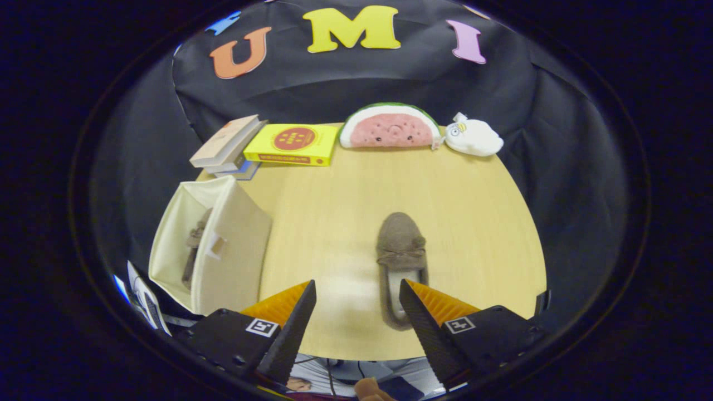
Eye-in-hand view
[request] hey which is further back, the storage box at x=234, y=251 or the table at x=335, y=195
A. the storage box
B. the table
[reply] B.
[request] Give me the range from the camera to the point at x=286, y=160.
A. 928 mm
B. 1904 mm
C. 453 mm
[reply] C.
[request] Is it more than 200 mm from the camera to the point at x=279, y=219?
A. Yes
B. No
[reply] A.
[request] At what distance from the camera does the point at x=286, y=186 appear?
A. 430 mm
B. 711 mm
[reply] A.
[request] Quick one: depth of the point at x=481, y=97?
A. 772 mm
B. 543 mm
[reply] B.
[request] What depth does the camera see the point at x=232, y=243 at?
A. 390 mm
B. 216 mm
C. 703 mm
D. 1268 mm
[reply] B.
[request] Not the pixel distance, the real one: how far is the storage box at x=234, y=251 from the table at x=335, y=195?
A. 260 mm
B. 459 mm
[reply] A.
